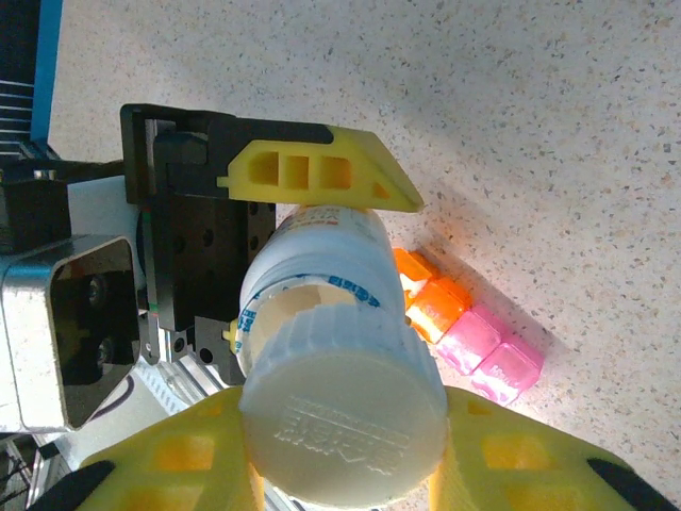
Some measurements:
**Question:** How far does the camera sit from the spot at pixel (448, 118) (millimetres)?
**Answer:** 270 millimetres.

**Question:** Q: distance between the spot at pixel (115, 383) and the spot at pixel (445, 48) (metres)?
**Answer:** 0.258 metres.

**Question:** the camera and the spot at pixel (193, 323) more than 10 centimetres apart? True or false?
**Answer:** True.

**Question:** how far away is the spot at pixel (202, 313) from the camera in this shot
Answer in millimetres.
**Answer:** 155 millimetres.

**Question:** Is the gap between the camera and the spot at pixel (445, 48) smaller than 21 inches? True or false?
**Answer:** True.

